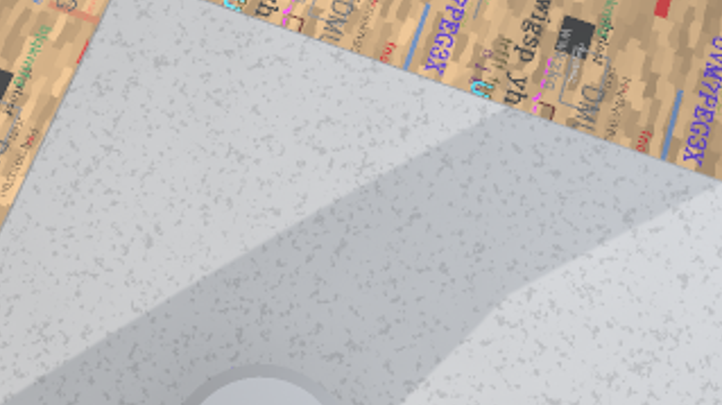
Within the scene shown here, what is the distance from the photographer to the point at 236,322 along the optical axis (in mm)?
378

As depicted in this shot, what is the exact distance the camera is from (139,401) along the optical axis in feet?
1.191

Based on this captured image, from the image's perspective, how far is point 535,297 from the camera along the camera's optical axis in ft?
1.315

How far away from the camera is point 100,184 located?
0.386 meters

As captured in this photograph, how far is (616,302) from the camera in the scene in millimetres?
406

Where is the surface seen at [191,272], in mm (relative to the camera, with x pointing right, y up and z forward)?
(-74, -31, 381)

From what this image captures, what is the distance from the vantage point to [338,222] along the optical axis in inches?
15.64

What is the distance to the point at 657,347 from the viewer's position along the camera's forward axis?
403 millimetres

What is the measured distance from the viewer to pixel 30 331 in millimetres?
364

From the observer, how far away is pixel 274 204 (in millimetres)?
395
